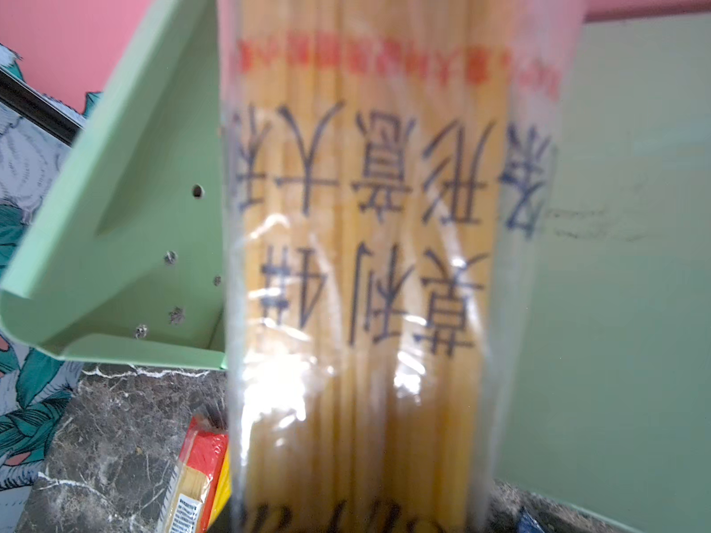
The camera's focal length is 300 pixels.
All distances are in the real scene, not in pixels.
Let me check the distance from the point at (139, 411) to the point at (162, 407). 0.047 m
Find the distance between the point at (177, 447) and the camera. 0.432 m
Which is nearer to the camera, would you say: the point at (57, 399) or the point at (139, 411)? the point at (139, 411)
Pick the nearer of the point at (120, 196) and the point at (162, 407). the point at (120, 196)
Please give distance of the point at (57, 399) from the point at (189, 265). 0.688 m
